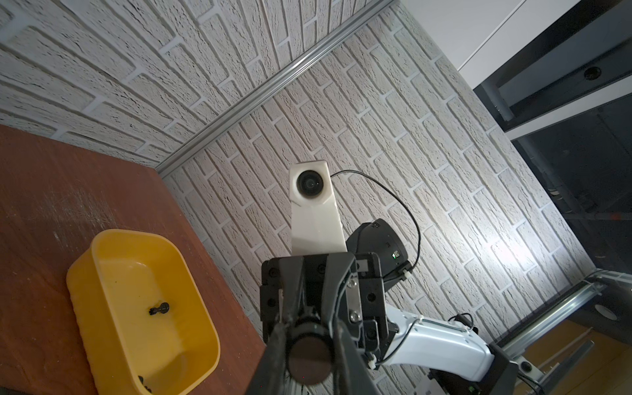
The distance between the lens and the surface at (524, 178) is 679 mm.
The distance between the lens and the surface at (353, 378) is 63 mm.
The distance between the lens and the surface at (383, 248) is 250 mm.
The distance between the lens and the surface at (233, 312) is 612 mm.
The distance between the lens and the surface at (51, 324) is 270 mm.
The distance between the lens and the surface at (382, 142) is 703 mm.
